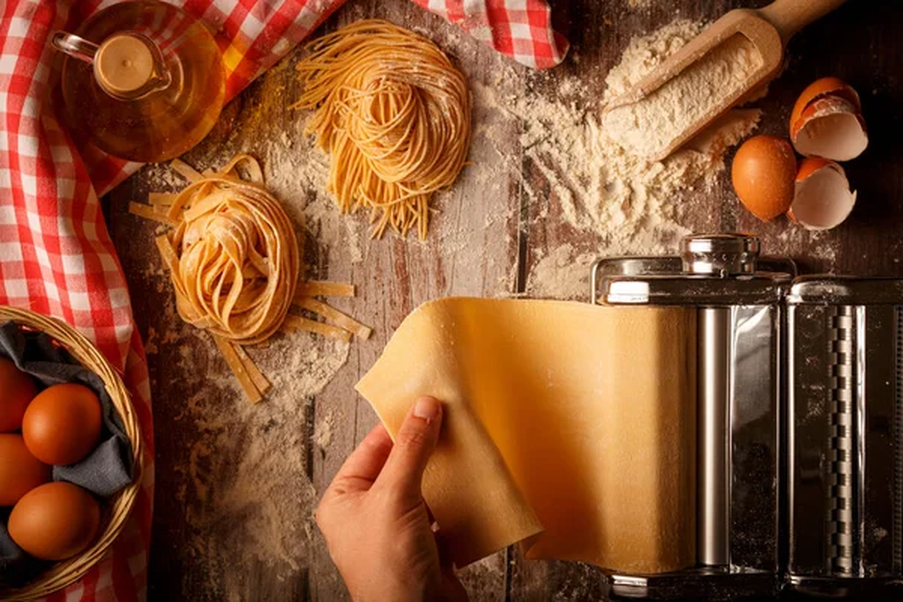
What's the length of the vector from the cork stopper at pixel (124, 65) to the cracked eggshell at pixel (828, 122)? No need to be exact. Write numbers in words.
forty centimetres

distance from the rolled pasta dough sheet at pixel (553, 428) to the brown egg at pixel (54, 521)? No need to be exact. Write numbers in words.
twenty-eight centimetres

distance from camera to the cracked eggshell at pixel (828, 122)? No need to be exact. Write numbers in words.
seventy-one centimetres

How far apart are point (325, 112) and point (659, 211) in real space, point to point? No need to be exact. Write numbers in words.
twenty-one centimetres

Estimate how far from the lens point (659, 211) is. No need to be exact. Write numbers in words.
seventy-four centimetres

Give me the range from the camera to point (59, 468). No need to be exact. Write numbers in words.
sixty-nine centimetres

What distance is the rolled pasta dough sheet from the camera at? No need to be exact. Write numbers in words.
seventy centimetres

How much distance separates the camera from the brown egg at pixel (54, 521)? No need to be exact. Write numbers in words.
sixty-seven centimetres

